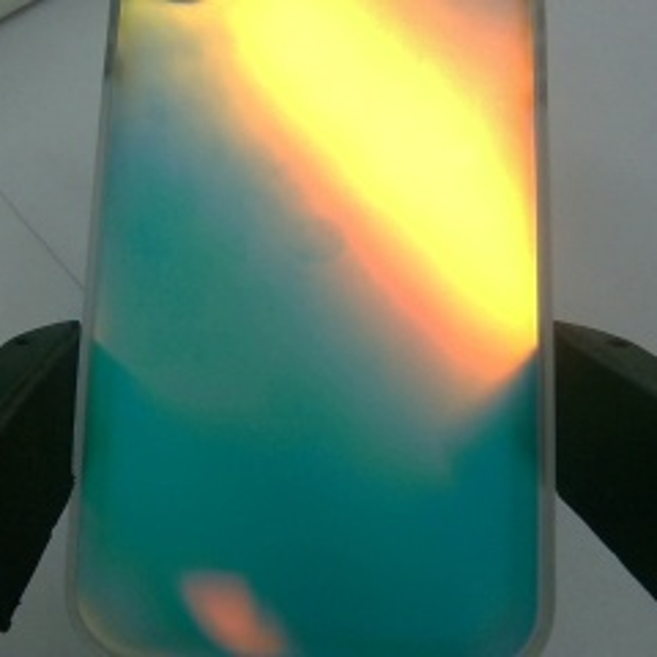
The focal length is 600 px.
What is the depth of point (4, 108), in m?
0.265
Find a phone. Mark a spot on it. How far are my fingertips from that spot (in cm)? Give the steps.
Where the fingertips would meet: at (300, 362), depth ≈ 11.2 cm
Phone: at (313, 518), depth ≈ 7.9 cm
Ahead = object depth − fingertip depth = 7.9 − 11.2 = -3.3 cm
Right of the fingertips ≈ -0.1 cm
Down from the fingertips ≈ 1.9 cm
Distance = √(ahead² + right² + down²) = √((-3.3)² + (-0.1)² + 1.9²) = 3.8 cm
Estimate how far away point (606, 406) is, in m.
0.076
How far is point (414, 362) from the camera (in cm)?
7.9
